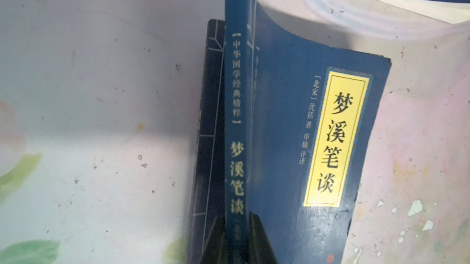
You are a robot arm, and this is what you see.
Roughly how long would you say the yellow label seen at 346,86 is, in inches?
It measures roughly 3.7 in.
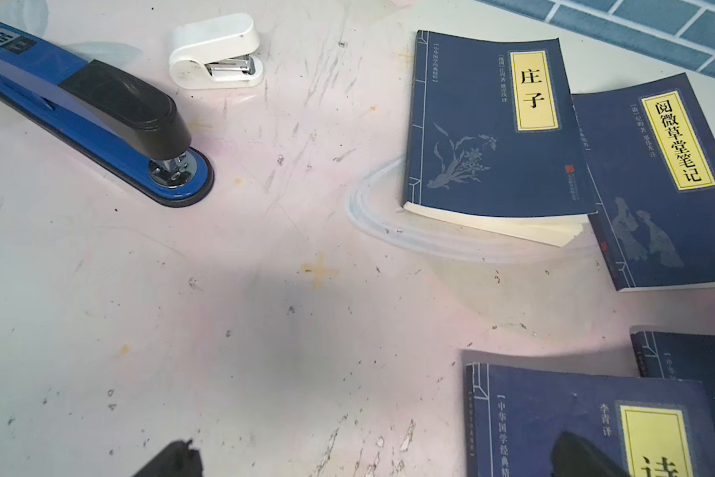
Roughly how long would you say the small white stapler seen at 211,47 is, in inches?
It measures roughly 2.3 in.
